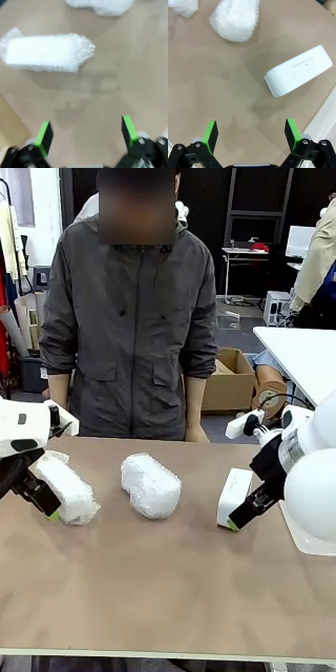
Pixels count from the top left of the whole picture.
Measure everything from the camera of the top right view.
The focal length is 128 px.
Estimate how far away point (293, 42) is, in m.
0.29
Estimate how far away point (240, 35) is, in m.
0.22
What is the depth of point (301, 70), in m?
0.21
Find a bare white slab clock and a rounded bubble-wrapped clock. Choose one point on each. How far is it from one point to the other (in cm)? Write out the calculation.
Bare white slab clock: pixel (298, 70), depth ≈ 20.7 cm
Rounded bubble-wrapped clock: pixel (235, 19), depth ≈ 20.0 cm
Offset across the image ≈ 13.9 cm
Depth offset = 20.7 − 20.0 = 0.7 cm
Total distance = √(offset across the image² + depth offset²) = √(13.9² + 0.7²) = 13.9 cm
